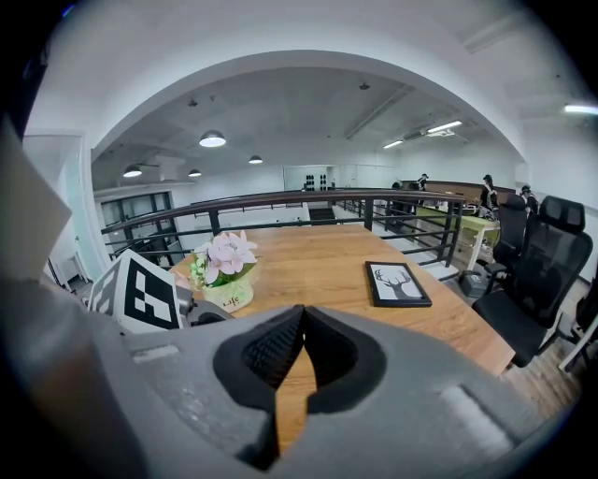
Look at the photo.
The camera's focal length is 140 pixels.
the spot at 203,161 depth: 4.57 meters
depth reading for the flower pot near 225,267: 0.24 meters
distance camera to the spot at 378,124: 3.75 meters
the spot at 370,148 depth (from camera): 5.02 meters
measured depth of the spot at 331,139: 4.75 meters
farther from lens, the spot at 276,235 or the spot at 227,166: The spot at 227,166
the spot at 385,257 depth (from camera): 0.51 meters
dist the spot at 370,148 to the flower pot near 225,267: 6.79 meters
